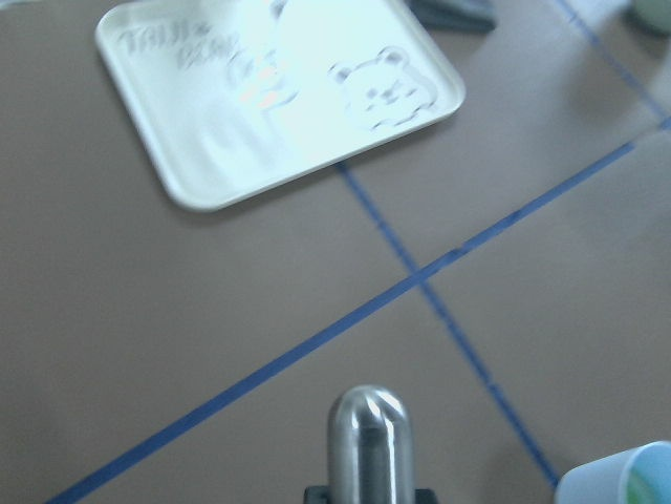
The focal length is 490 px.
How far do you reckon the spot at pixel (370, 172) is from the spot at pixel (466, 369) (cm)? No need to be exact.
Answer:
19
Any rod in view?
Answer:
yes
